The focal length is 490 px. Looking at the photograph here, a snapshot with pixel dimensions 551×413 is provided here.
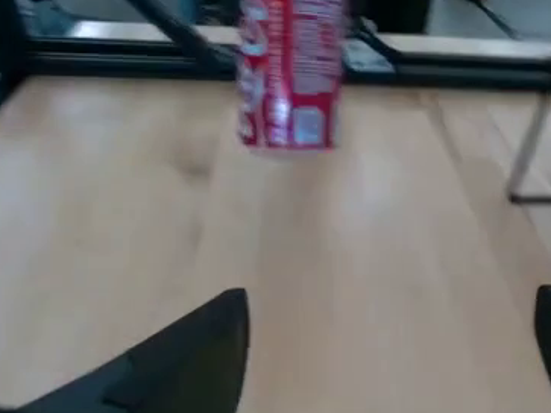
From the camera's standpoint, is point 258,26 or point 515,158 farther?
point 515,158

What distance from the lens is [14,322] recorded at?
34.0 cm

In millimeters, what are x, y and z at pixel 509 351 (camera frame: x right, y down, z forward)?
(156, 97, 308)

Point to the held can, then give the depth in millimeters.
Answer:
(292, 50), 287 millimeters

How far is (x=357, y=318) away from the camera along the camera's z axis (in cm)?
33.6

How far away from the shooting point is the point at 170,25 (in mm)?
629

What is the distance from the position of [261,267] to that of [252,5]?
0.597 ft

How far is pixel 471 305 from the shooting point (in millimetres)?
341

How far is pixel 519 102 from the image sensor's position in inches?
24.30

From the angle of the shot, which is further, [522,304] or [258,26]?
[522,304]

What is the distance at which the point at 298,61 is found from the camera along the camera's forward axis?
288 mm

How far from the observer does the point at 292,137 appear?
303mm

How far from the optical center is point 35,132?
1.784 ft

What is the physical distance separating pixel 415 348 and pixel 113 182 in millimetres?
306

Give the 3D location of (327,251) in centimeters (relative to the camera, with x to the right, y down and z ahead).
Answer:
(4.2, 3.6, 39.2)

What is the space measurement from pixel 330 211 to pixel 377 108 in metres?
0.218

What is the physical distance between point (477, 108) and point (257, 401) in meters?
0.473

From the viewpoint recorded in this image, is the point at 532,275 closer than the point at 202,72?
Yes
